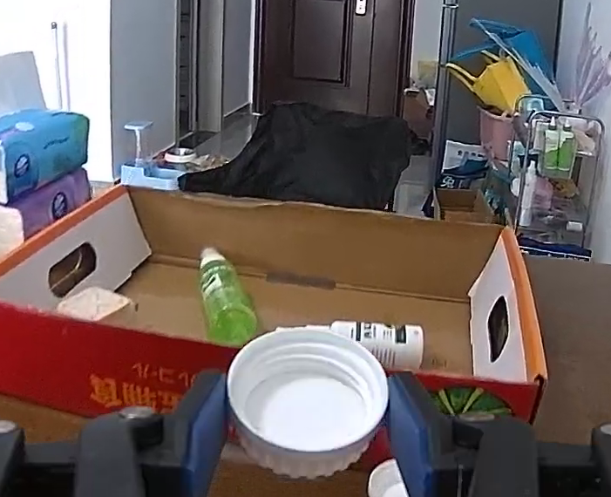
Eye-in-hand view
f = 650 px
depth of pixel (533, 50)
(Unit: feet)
7.9ft
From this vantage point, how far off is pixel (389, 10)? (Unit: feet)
14.8ft
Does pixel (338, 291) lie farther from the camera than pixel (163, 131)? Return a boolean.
False
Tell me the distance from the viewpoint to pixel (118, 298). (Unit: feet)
1.4ft
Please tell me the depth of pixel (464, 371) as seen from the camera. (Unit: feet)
1.4ft
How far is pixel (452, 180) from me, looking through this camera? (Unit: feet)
9.2ft
